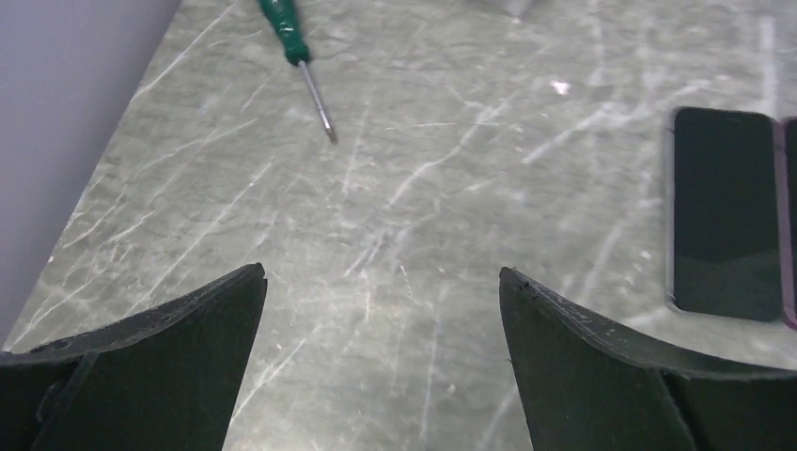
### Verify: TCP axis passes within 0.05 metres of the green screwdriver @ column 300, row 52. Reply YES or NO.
NO

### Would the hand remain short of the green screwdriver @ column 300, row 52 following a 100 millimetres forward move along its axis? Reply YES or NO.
YES

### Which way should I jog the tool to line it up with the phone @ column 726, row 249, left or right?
Right

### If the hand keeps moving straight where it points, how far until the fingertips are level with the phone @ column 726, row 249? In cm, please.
7.5 centimetres

